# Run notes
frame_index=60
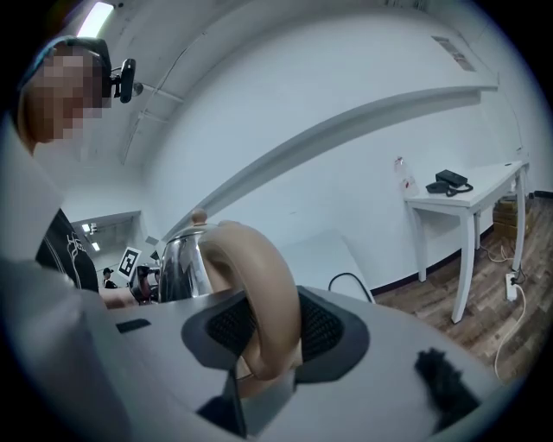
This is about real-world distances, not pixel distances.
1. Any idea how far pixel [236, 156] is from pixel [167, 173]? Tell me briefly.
Around 128.9 cm.
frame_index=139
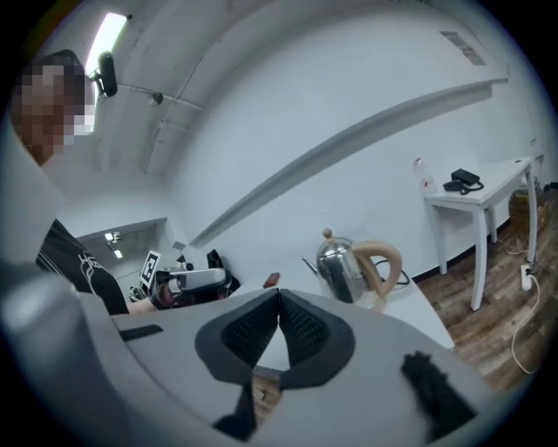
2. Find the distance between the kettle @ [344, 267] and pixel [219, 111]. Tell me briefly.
Straight line: 196.5 cm.
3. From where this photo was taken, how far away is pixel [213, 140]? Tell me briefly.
About 136.4 cm from the camera.
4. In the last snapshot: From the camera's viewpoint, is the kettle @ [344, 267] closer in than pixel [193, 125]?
yep
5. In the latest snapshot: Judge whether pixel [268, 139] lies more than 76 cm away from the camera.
yep
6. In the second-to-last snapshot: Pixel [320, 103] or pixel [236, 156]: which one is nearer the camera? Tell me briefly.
Looks like pixel [320, 103].
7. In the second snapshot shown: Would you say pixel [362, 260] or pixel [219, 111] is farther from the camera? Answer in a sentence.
Pixel [219, 111] is the farther one.
